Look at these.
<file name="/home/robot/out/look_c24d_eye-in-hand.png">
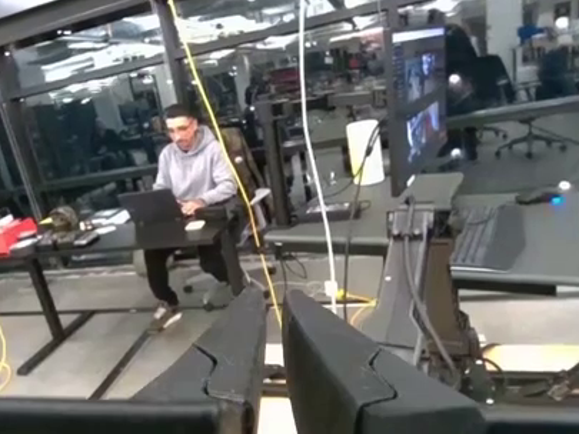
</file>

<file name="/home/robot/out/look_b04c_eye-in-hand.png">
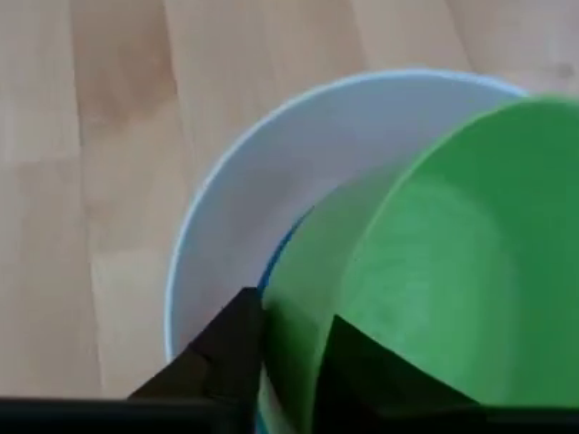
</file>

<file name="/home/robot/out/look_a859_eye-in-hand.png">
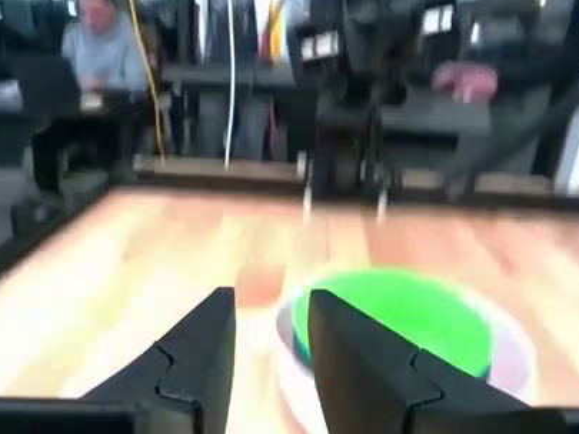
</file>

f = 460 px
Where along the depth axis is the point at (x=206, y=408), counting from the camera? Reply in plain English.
The camera is 0.06 m from the point at (x=206, y=408).
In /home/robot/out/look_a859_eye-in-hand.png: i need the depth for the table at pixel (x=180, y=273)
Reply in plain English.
Its depth is about 0.50 m.
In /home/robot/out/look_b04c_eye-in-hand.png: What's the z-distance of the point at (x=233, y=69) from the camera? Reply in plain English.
Around 0.22 m.
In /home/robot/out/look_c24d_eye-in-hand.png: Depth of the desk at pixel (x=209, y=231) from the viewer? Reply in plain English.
About 2.18 m from the camera.
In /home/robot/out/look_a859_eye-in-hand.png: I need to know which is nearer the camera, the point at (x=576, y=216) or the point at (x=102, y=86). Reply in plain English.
Should be the point at (x=576, y=216).
